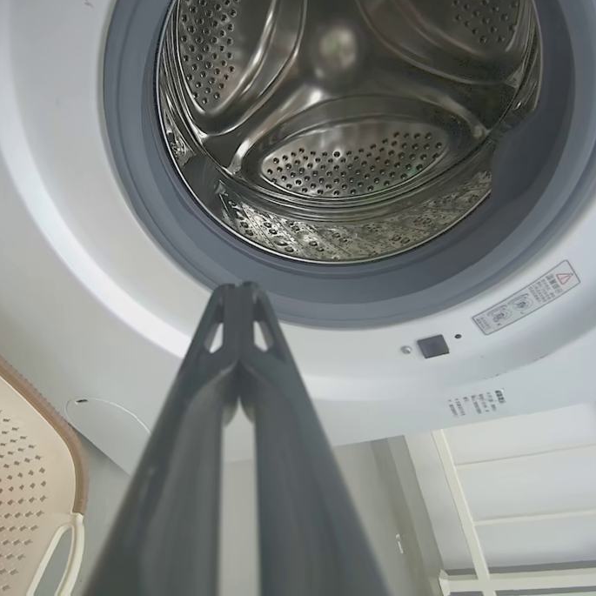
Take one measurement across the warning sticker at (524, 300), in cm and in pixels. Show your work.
Physical span ≈ 8.1 cm
Endpoints: (480, 328), (573, 271)
Span in pixels = √((573 - 480)² + (328 - 271)²) = 109 px
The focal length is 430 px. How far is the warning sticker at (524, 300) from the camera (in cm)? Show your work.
Distance from the camera = focal length × physical span / span in pixels = 430 × 8.1 / 109 = 32.0 cm
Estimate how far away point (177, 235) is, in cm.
36.8
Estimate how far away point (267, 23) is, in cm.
60.3
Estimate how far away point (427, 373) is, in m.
0.398
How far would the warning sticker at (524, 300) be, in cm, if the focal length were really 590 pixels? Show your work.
Distance from the camera = focal length × physical span / span in pixels = 590 × 8.1 / 109 = 43.8 cm
